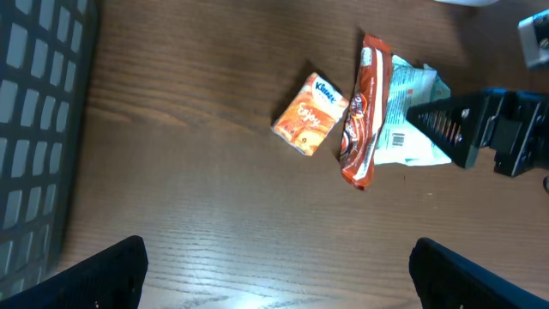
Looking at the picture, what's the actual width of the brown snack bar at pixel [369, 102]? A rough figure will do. 0.04 meters.
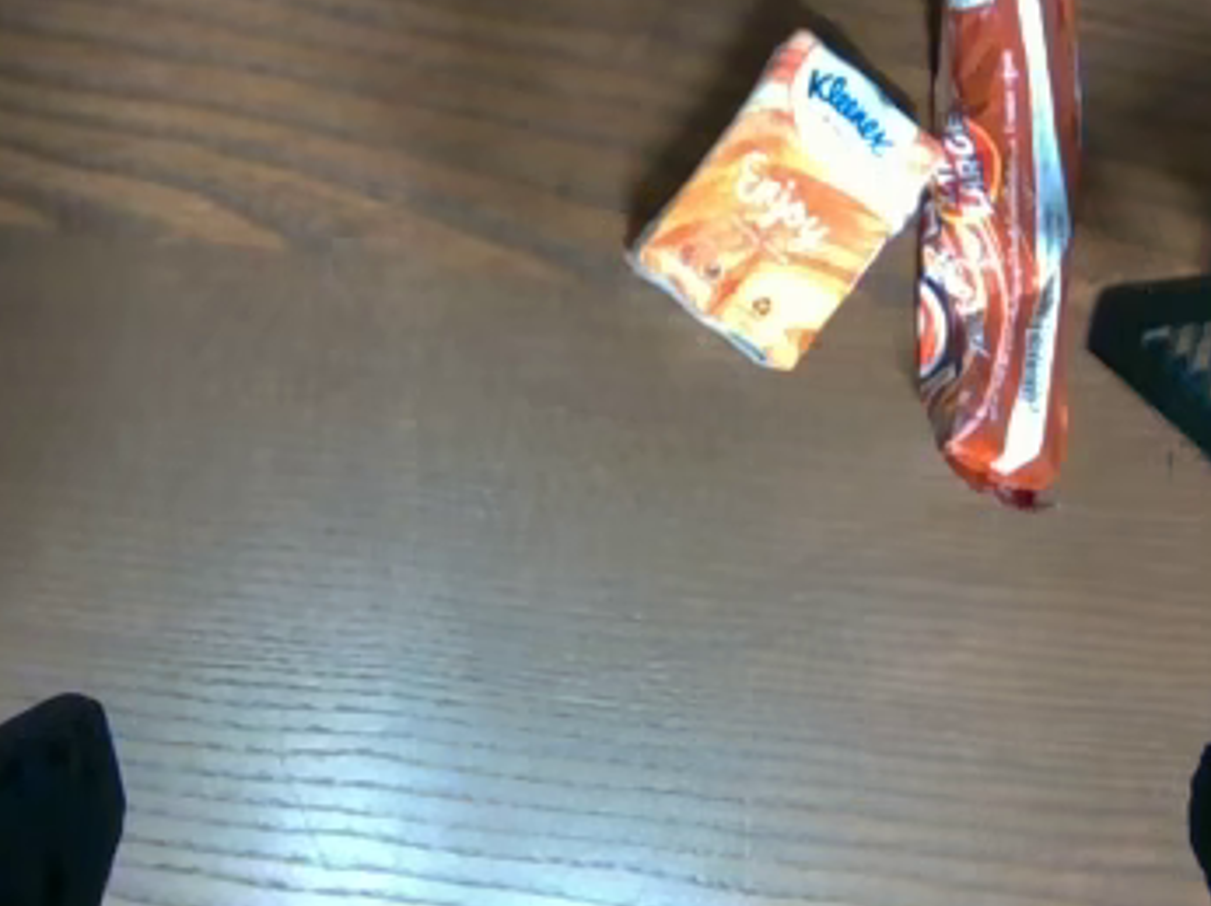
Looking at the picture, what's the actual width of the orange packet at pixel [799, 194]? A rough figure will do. 0.05 meters.
